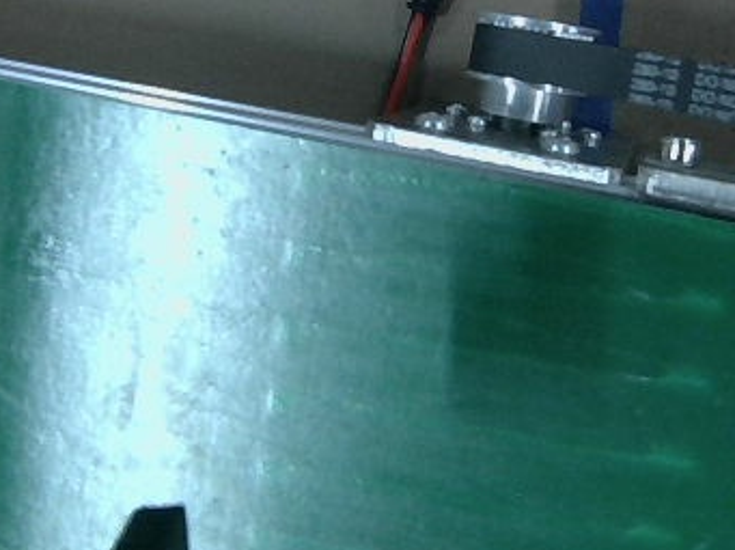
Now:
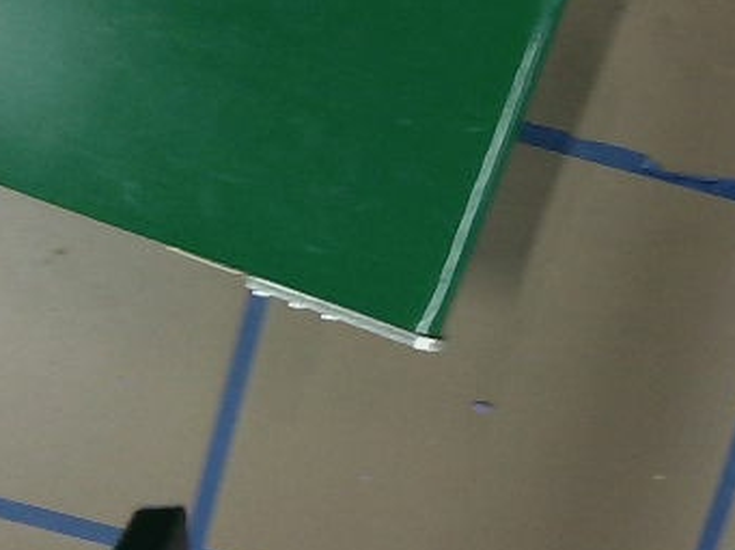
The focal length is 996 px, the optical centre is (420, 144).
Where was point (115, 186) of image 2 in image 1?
out of view
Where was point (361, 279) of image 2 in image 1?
out of view
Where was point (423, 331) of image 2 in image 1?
out of view
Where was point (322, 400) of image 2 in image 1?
out of view
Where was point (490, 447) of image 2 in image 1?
out of view
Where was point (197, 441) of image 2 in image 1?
out of view
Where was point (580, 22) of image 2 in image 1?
out of view
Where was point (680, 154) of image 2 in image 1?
out of view
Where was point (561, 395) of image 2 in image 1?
out of view
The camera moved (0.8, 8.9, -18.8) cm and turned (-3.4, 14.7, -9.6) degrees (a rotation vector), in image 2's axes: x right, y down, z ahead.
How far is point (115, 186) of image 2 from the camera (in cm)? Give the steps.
In image 1: out of view, so can't triangulate
Depth ≈ 38.3 cm
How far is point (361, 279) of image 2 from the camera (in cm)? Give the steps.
In image 1: out of view, so can't triangulate
Depth ≈ 38.8 cm
